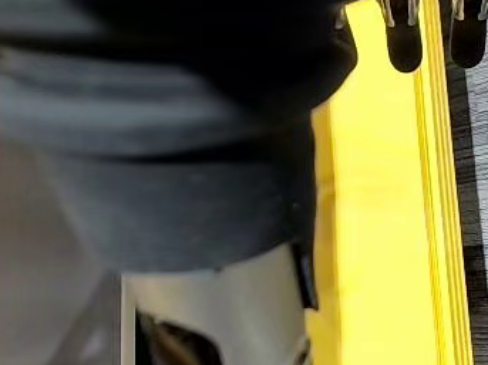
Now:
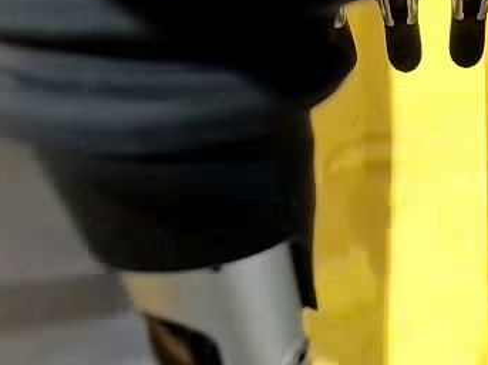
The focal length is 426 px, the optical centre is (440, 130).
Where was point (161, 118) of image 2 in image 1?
on the gripper
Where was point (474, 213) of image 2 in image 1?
[422, 279]
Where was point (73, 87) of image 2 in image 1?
on the gripper
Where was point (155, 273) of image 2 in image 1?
on the gripper
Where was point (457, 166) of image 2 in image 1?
[402, 232]
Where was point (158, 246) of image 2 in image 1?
on the gripper
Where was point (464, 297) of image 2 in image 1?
out of view
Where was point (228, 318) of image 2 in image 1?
on the gripper
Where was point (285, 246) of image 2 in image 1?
on the gripper
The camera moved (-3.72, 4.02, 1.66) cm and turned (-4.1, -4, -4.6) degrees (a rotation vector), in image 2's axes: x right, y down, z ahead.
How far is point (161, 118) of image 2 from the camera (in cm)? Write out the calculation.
Match in image 1: it moves with the camera, so can't triangulate
Depth: about 5.4 cm
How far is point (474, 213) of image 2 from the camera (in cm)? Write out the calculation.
Match in image 1: (422, 279)
Lens distortion: small
With the camera's turn undone = (422, 279) rotated by (4.1, 4, 4.6) degrees = (441, 245)
Shift in x = 441 - 474 = -33 px
Pixels from centre = 441 - 440 = 1 px
Depth = (focal length * move right - pixels from centre * move ahead) / shift = (426 * (-3.72) - 1 * 1.66) / (-33) = (-1584.72 - 1.66) / (-33) = -1586.38 / (-33) = 48.1 cm
